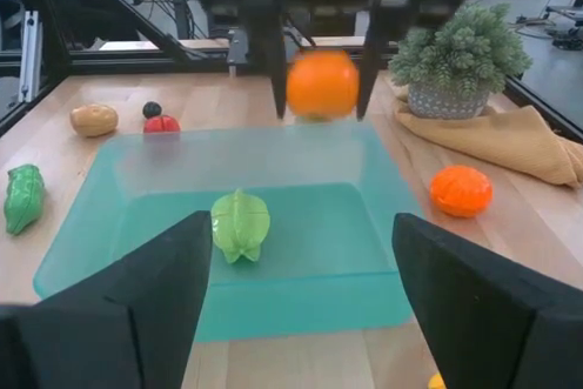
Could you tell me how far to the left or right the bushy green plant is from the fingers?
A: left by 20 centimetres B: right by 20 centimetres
B
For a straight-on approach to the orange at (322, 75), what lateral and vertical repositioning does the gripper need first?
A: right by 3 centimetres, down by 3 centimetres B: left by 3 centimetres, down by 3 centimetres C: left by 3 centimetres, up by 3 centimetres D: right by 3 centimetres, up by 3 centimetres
D
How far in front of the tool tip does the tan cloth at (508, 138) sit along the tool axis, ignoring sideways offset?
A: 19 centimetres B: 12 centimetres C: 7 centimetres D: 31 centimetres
D
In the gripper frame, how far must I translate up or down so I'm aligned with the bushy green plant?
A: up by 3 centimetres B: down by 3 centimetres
A
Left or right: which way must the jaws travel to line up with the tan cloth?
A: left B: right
B
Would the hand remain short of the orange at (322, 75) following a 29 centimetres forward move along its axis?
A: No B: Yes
A
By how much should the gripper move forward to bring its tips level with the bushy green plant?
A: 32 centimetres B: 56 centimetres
A
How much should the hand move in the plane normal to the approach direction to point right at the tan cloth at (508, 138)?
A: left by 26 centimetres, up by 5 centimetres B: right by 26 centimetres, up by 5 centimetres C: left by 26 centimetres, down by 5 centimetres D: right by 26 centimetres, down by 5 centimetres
D
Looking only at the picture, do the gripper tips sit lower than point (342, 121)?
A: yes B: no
A
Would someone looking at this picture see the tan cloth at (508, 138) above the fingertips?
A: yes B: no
A
